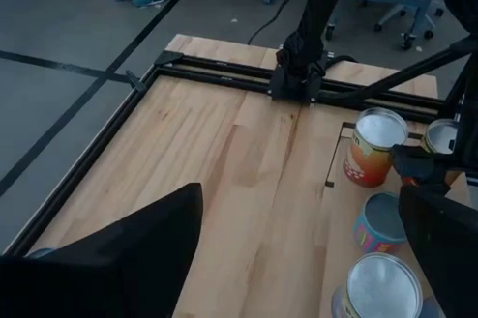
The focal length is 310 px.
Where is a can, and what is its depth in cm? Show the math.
Location: (380, 130)
Edges: (354, 182), (391, 111)
Size in pixels = √((391 − 354)² + (182 − 111)²) = 80 px
True size ≈ 11.5 cm
Distance from the camera = focal length × true size / size in pixels = 310 × 11.5 / 80 = 44.6 cm
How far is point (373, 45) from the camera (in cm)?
240.0
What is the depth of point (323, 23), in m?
0.592
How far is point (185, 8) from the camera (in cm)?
276.6
